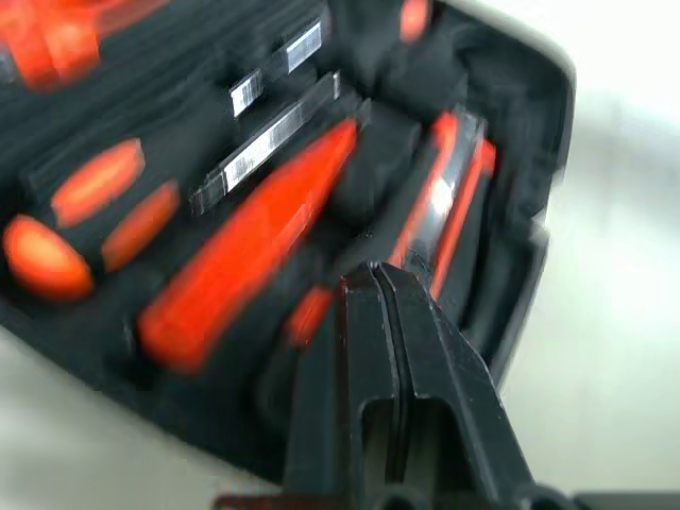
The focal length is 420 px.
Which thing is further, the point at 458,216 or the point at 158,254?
the point at 458,216

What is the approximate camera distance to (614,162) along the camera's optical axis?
0.690 ft

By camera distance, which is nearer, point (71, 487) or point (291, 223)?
point (71, 487)

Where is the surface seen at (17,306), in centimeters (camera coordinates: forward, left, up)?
(9.5, 7.4, -1.1)

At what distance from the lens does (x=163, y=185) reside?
11.8 cm

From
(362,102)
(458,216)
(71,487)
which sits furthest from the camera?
(362,102)

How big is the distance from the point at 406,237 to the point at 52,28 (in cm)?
12.7

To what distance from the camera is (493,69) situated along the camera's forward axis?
0.654 feet

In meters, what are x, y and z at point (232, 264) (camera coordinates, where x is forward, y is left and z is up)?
(0.107, 0.027, -0.002)

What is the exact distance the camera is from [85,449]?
0.095 meters

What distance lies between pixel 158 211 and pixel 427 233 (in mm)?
77

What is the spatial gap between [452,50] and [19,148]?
0.571 feet

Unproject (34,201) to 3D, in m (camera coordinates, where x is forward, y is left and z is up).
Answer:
(0.104, 0.076, 0.014)

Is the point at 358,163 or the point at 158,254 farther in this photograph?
the point at 358,163

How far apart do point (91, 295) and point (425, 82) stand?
0.487 ft

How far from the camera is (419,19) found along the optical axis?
197mm

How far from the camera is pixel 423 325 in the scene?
0.068 meters

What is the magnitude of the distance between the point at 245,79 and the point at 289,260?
2.93 inches

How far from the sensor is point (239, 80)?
0.481ft

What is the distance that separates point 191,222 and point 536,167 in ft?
0.402

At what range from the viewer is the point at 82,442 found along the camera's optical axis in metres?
0.096

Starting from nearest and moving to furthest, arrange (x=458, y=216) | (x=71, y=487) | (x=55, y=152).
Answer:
1. (x=71, y=487)
2. (x=55, y=152)
3. (x=458, y=216)

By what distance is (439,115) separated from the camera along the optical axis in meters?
0.167
